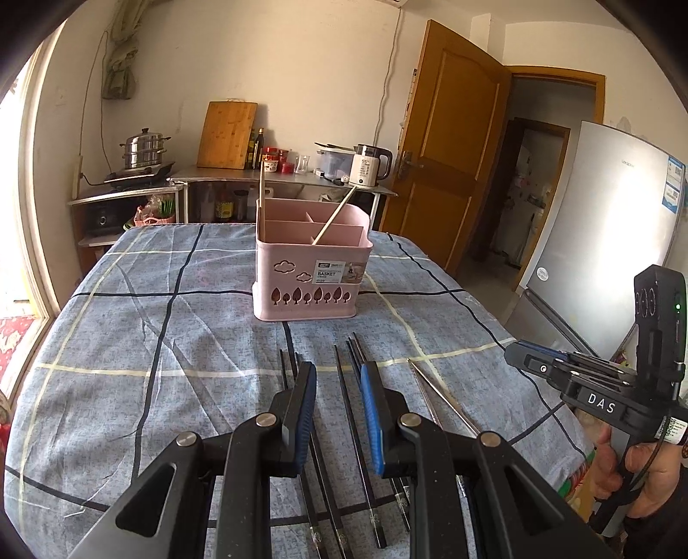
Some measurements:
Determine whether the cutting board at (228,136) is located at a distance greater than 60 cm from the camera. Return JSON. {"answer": true}
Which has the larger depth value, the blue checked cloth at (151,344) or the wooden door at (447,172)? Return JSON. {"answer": "wooden door"}
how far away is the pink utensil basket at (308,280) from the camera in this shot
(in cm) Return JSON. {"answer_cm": 33.5}
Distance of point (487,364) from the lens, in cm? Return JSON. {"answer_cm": 34.5}
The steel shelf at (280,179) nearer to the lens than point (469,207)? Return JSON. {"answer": true}
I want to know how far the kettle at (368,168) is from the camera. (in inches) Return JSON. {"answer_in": 49.5}
